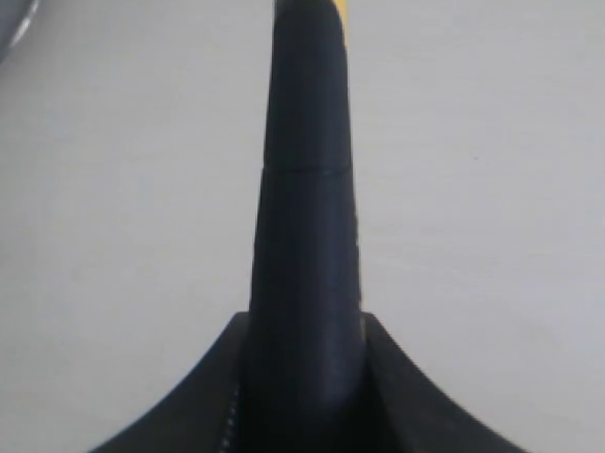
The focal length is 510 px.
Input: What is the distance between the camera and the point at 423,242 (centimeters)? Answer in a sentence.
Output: I'd say 26.5 centimeters.
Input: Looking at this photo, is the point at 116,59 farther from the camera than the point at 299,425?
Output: Yes.
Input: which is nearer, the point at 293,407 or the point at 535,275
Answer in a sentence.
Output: It's the point at 293,407.
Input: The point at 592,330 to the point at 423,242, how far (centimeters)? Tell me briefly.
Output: 9.0 centimeters or so.
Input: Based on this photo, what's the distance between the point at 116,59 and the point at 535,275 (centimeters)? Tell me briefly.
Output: Just about 25.5 centimeters.
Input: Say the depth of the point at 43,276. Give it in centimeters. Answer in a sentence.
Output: I'd say 27.1 centimeters.
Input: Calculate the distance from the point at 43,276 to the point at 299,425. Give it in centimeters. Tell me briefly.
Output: Roughly 23.7 centimeters in a straight line.
